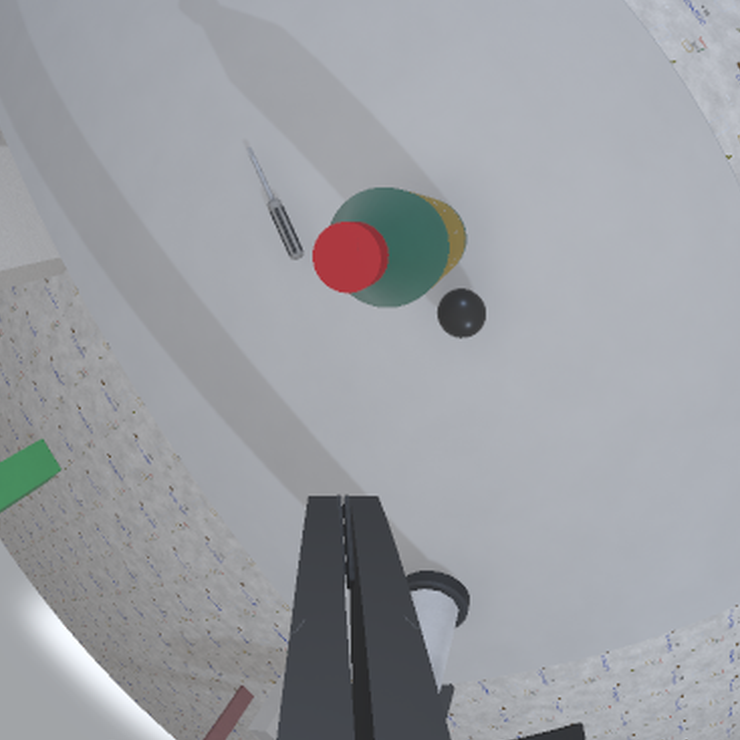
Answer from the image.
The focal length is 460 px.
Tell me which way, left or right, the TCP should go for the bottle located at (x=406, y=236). Should be right.
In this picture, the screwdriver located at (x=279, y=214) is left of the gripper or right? Left, judging by the image.
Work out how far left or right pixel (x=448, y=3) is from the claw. 10.6 cm to the right, approximately.
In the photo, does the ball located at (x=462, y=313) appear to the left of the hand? no
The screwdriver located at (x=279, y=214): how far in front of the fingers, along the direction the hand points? About 32.5 cm.
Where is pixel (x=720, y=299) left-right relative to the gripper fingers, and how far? Roughly 32.7 cm to the right for pixel (x=720, y=299).
